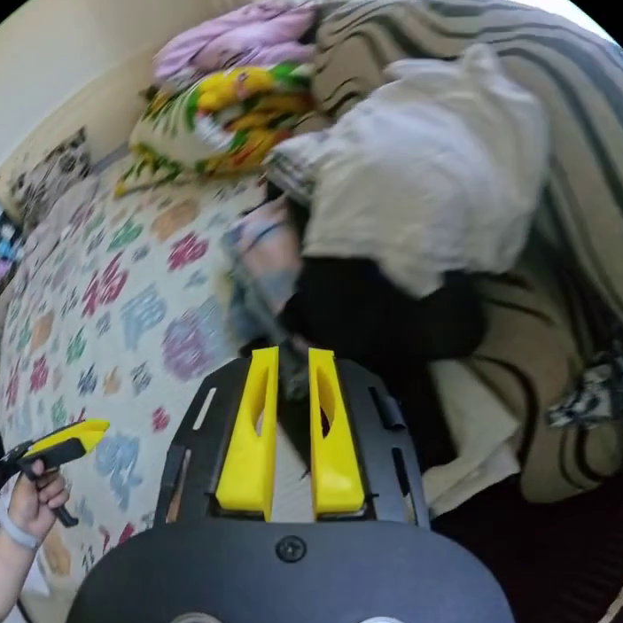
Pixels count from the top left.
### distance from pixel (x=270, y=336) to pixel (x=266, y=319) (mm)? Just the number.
33

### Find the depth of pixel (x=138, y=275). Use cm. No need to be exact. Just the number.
62

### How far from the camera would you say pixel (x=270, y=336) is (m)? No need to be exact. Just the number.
0.45

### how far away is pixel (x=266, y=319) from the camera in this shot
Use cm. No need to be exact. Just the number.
44

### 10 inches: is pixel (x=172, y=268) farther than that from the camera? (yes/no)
Yes.

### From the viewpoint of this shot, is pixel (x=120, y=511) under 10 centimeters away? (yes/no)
No.

